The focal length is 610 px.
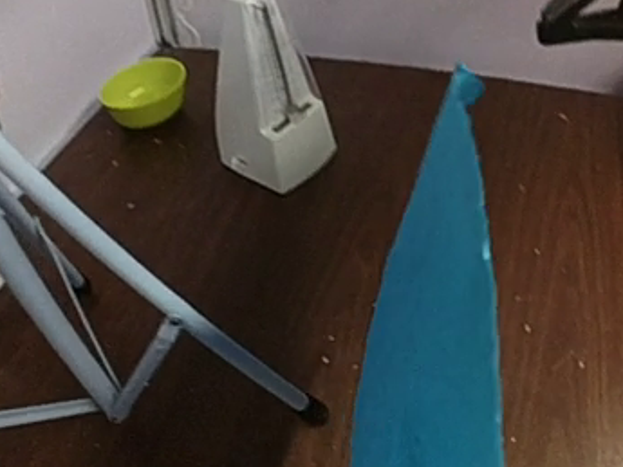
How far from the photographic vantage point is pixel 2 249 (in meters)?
0.31

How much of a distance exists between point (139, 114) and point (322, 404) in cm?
42.9

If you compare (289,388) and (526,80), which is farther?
(526,80)

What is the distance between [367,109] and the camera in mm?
718

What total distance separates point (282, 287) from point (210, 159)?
0.698ft

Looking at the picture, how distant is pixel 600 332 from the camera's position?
460 millimetres

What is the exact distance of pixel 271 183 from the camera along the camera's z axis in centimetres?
62.7

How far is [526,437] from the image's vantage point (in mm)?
409

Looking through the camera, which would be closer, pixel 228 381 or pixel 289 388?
pixel 289 388

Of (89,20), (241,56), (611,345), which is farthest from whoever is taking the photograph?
(89,20)

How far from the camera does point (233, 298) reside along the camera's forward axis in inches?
21.20

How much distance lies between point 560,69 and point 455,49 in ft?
0.49

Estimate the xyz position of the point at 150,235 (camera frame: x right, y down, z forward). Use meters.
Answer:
(-0.164, 0.003, 0.608)

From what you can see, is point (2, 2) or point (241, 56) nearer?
point (241, 56)

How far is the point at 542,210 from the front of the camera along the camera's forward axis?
1.866ft

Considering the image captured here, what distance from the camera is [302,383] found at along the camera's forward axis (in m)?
0.47

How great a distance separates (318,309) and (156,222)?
0.683 ft

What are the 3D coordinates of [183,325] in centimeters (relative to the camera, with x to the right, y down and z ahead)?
(-7.6, 5.3, 34.9)

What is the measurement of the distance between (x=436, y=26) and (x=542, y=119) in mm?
219

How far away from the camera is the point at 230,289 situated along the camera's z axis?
1.795ft

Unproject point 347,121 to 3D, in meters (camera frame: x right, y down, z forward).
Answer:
(0.041, -0.131, 0.704)

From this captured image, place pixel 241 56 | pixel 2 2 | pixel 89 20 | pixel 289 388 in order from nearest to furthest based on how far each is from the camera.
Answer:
pixel 289 388 → pixel 241 56 → pixel 2 2 → pixel 89 20

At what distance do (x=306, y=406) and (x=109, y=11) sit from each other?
653mm
